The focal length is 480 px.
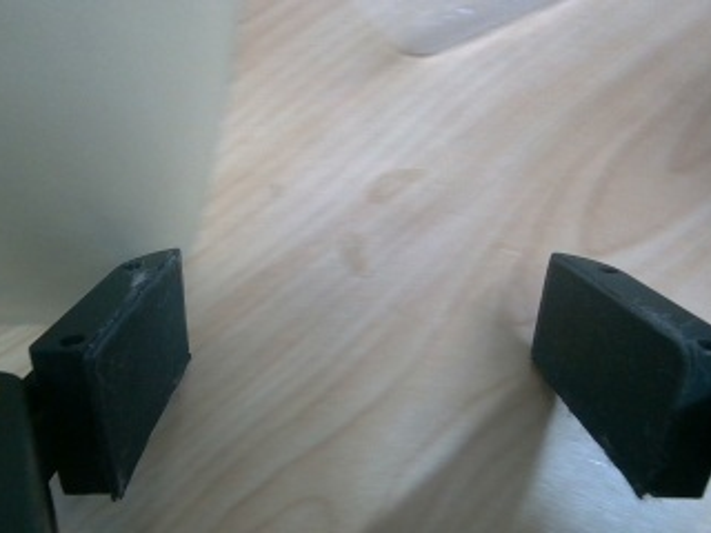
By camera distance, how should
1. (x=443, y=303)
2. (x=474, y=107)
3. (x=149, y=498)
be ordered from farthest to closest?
(x=474, y=107) → (x=443, y=303) → (x=149, y=498)

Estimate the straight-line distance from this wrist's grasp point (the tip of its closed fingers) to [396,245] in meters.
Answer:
0.02

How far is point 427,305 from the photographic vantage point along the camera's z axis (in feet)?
0.39

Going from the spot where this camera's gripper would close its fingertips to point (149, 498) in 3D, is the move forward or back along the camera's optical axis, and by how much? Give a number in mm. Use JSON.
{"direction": "back", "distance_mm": 19}

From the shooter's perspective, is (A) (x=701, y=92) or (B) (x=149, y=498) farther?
(A) (x=701, y=92)

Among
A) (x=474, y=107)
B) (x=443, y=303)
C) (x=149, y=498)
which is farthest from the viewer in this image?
(x=474, y=107)

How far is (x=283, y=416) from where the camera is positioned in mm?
104

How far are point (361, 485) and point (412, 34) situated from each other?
0.449 ft

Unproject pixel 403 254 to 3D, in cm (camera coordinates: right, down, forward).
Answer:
(1.2, -0.3, 12.4)

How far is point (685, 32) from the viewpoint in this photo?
162mm

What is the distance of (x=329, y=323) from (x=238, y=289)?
2.4cm

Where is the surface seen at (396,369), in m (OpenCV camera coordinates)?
(0.009, 0.023, 0.110)

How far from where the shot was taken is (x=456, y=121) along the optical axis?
0.474 feet

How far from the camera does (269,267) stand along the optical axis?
0.393 ft

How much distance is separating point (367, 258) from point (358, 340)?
2.2 centimetres

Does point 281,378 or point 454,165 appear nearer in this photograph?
point 281,378

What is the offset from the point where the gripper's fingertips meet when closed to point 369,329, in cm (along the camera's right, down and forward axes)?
(0.3, 0.7, 0.0)

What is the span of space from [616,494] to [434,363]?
0.145ft

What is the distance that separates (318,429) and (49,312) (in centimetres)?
7.2

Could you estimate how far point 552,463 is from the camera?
104mm

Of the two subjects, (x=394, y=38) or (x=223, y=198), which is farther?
(x=394, y=38)

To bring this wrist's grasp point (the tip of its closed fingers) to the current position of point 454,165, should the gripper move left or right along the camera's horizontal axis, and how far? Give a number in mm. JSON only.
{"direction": "right", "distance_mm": 27}

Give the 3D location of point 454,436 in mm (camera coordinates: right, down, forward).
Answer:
(21, 36, 105)

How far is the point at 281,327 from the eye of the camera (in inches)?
4.45

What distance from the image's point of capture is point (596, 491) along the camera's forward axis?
102mm

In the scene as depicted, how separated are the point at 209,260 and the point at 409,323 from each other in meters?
0.05

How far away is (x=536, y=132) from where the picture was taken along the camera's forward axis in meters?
0.14
